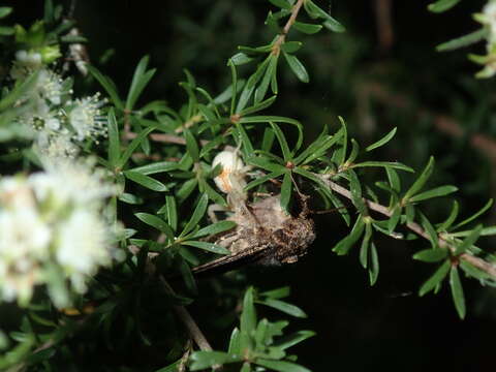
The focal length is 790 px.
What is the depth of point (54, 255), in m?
0.105
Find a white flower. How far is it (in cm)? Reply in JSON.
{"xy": [88, 118], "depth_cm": 14.3}
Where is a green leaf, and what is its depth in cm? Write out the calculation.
Pixel: (384, 165)
Edges: (351, 165), (413, 171)
Size in the image = √((413 - 351)² + (171 - 165)²) = 62 px
Actual size ≈ 1.1 cm
Depth = focal length × actual size / size in the image = 790 × 1.1 / 62 = 14.0 cm
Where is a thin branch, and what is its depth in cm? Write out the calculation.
Pixel: (188, 321)
Edges: (160, 276), (208, 350)
Size in the image = √((208 - 160)² + (350 - 276)²) = 88 px
Actual size ≈ 1.5 cm
Depth = focal length × actual size / size in the image = 790 × 1.5 / 88 = 13.5 cm
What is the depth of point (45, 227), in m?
0.104
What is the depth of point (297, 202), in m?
0.148
